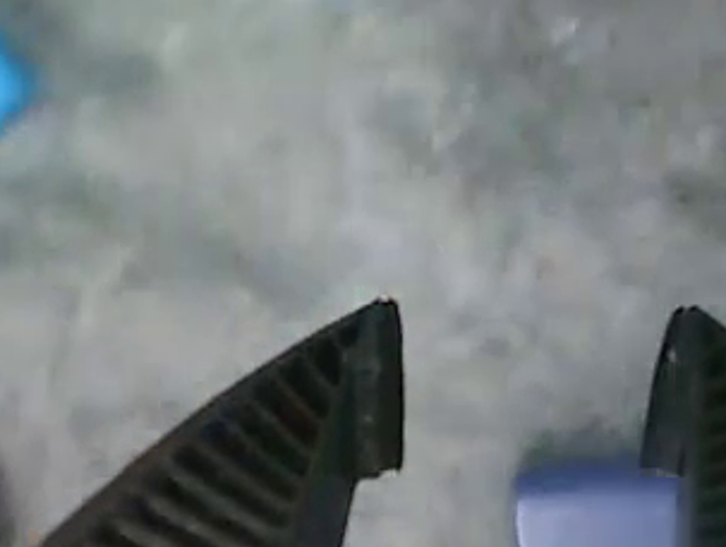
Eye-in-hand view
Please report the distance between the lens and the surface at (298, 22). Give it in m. Roughly 0.138m
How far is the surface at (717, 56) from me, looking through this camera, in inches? Roughly 5.2in
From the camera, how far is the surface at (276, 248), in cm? Roughly 14.9cm
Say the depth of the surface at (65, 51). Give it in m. Roughly 0.144m
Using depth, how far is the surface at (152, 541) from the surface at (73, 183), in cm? Roughly 7.1cm
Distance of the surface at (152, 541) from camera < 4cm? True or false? False
